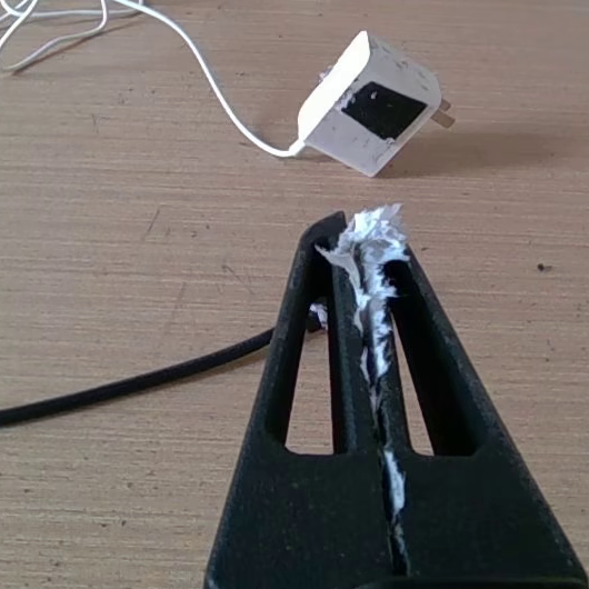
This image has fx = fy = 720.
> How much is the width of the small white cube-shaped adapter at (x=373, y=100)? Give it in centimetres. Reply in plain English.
Measured across, the small white cube-shaped adapter at (x=373, y=100) comes to 5.0 centimeters.
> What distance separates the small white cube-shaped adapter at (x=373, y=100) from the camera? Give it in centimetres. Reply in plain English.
The range from the camera to the small white cube-shaped adapter at (x=373, y=100) is 33.3 centimeters.
